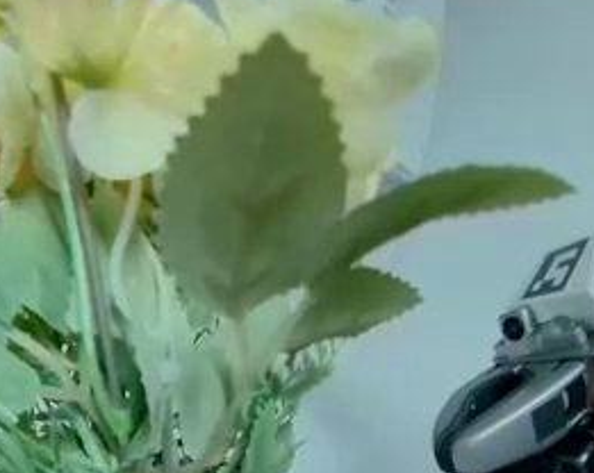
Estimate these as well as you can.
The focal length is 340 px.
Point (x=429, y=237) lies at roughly 0.904 meters from the camera.
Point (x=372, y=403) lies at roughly 0.760 meters from the camera.
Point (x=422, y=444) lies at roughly 0.644 meters from the camera.
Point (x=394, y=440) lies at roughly 0.625 meters from the camera.
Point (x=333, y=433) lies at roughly 0.560 meters from the camera.
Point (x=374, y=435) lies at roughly 0.611 meters from the camera.
